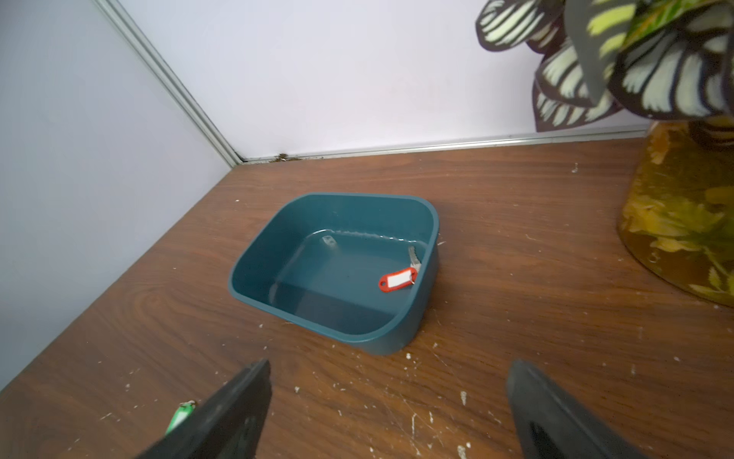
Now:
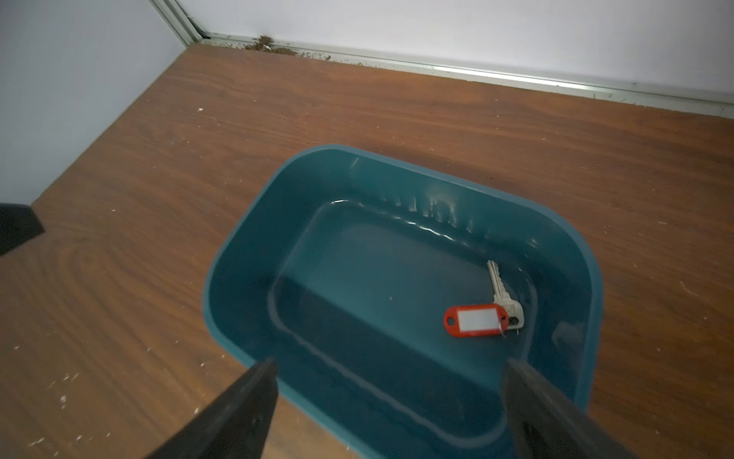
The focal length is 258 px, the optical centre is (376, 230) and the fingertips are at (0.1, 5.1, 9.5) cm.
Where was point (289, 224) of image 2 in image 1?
[284, 247]
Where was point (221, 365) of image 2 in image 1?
[237, 342]
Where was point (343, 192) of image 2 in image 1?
[321, 224]
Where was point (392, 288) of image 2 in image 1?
[350, 274]
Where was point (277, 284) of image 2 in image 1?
[275, 286]
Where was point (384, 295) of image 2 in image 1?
[345, 279]
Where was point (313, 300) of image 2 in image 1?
[298, 292]
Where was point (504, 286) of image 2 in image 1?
[417, 258]
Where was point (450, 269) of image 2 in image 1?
[386, 256]
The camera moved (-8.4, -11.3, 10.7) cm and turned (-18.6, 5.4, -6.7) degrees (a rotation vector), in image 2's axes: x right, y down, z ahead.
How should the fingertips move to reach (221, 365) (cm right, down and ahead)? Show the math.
Match in image 1: (237, 342)
Lens distortion: small
With the camera's turn undone = (237, 342) rotated by (18.6, -5.4, 6.7) degrees = (208, 238)
Disparity in y = 238 - 365 = -127 px
Pixels from centre = 238 - 230 = 8 px
Depth = (focal length × move down - pixels from centre × move ahead) / disparity = (258 × (-11.3) - 8 × 10.7) / (-127) = (-2915.4 - 85.6) / (-127) = -3001 / (-127) = 23.6 cm
Right of the camera ≈ -14.2 cm
Down from the camera ≈ 11.7 cm
From the fingertips = (right, down, depth) - fingertips = (-14.2, 11.7, 23.6) - (0.1, 5.1, 9.5) = (-14.3, 6.6, 14.1) cm
Between the fingers? no
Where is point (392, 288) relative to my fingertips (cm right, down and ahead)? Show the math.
Match in image 1: (350, 274)
Lens distortion: small
With the camera's turn undone = (350, 274) rotated by (18.6, -5.4, 6.7) degrees = (325, 185)
Disparity in y = 185 - 288 = -103 px
Pixels from centre = 185 - 230 = -45 px
Depth = (focal length × move down - pixels from centre × move ahead) / disparity = (258 × (-11.3) - (-45) × 10.7) / (-103) = (-2915.4 - (-481.5)) / (-103) = -2433.9 / (-103) = 23.6 cm
Right of the camera ≈ 1.5 cm
Down from the camera ≈ 5.0 cm
From the fingertips = (right, down, depth) - fingertips = (1.5, 5.0, 23.6) - (0.1, 5.1, 9.5) = (1.4, -0.1, 14.1) cm
Between the fingers? no
